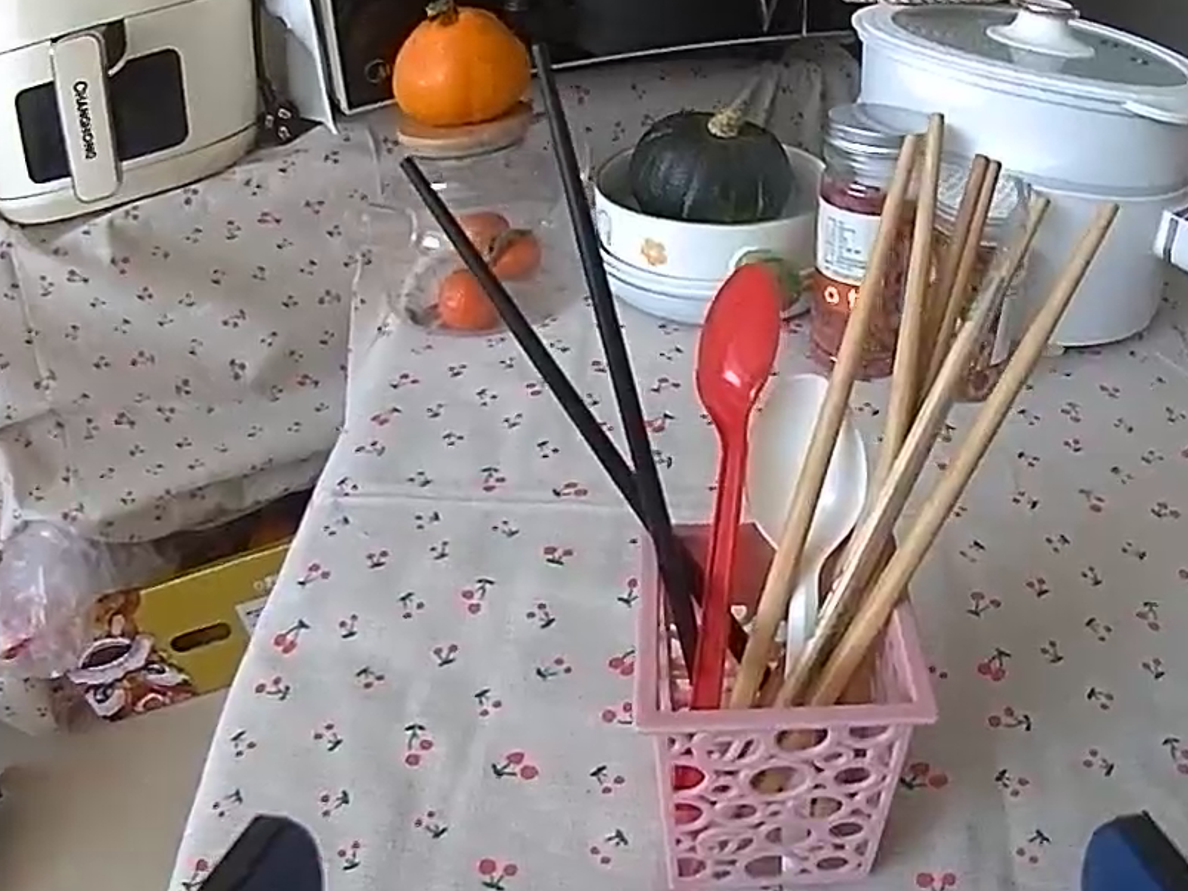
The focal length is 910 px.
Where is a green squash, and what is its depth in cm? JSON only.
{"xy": [702, 167], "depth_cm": 49.3}
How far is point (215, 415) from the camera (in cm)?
63.0
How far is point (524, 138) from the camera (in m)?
0.494
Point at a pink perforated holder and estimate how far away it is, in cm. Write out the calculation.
Position in the image: (767, 797)
Edges: (633, 715), (914, 728)
Apparent span = √((914 − 633)² + (728 − 715)²) = 281 px
Physical span ≈ 7.4 cm
Distance from the camera = focal length × physical span / apparent span = 910 × 7.4 / 281 = 24.0 cm
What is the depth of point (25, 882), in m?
0.576
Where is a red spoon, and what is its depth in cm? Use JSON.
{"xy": [741, 321], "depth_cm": 24.5}
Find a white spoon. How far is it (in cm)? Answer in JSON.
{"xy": [792, 401], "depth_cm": 25.1}
